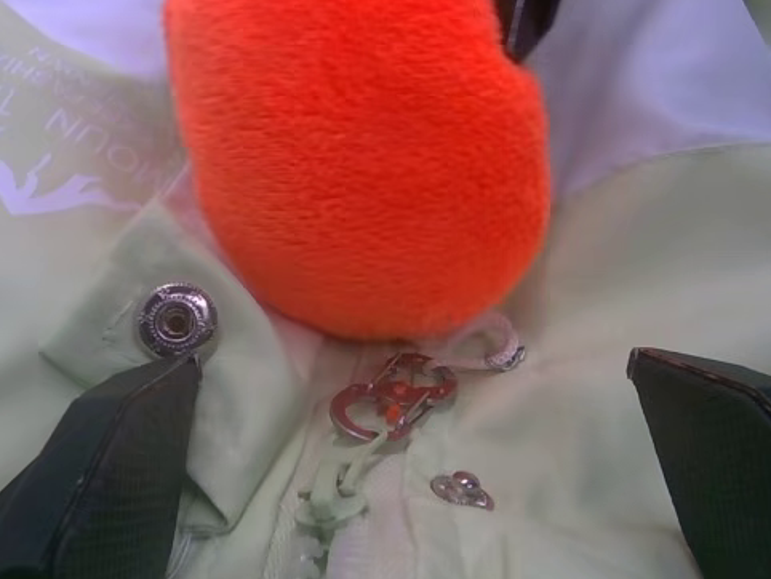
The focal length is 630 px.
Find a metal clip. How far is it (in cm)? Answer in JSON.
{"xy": [400, 399], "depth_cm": 12.1}
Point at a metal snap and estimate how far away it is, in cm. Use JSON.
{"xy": [176, 322], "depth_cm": 10.3}
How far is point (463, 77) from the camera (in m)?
0.09
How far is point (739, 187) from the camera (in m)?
0.12
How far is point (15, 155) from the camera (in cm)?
12.9
